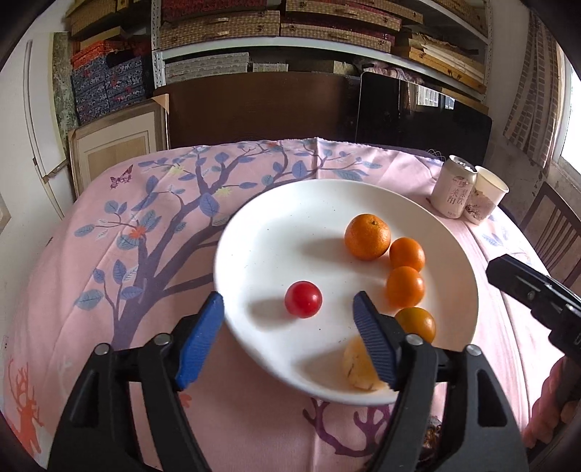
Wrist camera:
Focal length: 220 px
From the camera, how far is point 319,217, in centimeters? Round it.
26 centimeters

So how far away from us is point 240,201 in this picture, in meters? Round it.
0.29 meters

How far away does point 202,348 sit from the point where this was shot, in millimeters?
79 millimeters

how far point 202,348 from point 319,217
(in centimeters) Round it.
21 centimeters

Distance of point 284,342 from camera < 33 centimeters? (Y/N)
Y

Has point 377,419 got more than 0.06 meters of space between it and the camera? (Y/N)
Y

